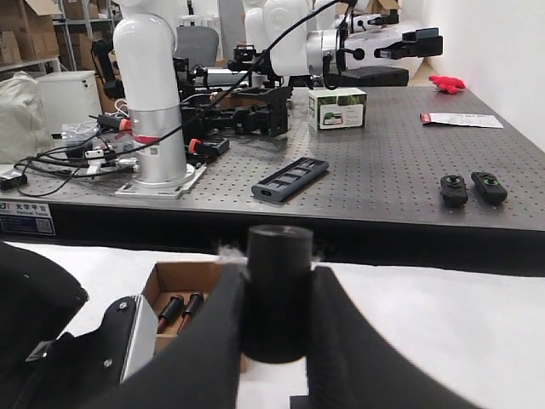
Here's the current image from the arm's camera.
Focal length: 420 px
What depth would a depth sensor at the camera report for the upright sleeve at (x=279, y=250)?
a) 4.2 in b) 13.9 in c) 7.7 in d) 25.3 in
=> a
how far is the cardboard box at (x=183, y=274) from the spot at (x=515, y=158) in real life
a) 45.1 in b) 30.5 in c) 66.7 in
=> b
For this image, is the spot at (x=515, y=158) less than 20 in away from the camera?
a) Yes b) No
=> b
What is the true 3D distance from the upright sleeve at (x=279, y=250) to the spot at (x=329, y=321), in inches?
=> 1.0 in
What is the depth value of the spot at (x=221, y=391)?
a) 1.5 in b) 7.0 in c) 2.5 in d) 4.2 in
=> c
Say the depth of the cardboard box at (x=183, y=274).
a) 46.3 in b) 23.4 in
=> b
